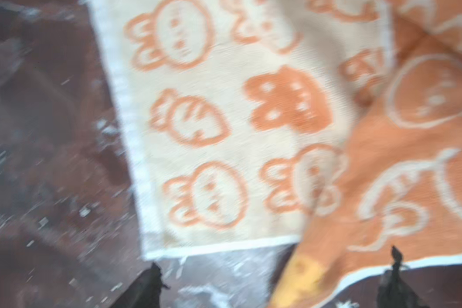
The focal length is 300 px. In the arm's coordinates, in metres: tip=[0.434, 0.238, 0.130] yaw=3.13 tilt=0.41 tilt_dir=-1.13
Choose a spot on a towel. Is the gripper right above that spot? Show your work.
Towel: at (321, 20)
Where the gripper would land: (293, 172)
Offset right in the image ~ 0.018 m
Offset up in the image ~ 0.098 m
Image right, in the arm's axes = (cos(yaw), sin(yaw)) = (cos(3.13), sin(3.13)) = (-1.000, 0.012)
Image up, in the arm's axes = (-sin(yaw), cos(yaw)) = (-0.012, -1.000)
Move = offset right * image right + offset up * image up = 0.018 * (-1.000, 0.012) + 0.098 * (-0.012, -1.000) = (-0.019, -0.098) m
Target = tip + move = (0.434, 0.238) + (-0.019, -0.098) = (0.415, 0.140) m
Distance to move = sqrt((-0.019)**2 + (-0.098)**2) = 0.100 m
Lined up (within 0.02 m)? 0.100 >= 0.02, so no
